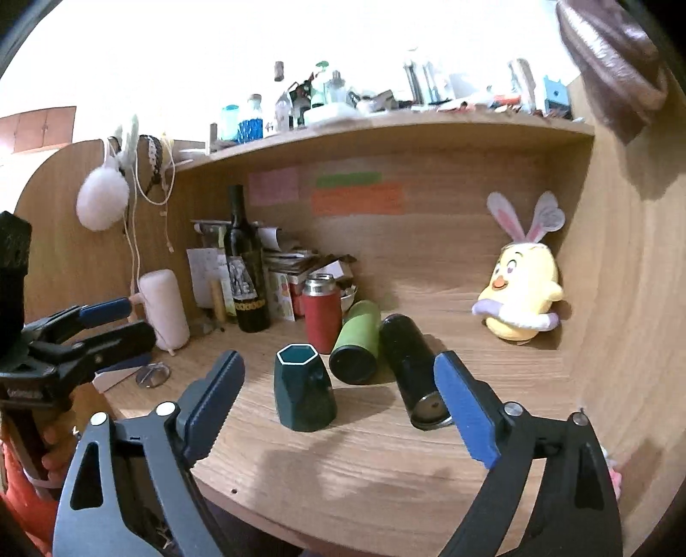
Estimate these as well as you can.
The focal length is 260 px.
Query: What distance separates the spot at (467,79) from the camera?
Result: around 0.389 meters
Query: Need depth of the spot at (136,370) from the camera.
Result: around 0.368 meters
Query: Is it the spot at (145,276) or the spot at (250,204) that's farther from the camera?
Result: the spot at (250,204)
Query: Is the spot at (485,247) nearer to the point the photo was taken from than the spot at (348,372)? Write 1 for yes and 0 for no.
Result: 0
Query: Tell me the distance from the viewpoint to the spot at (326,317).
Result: around 0.415 meters
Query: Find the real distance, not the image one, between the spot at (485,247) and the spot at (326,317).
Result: around 0.359 meters
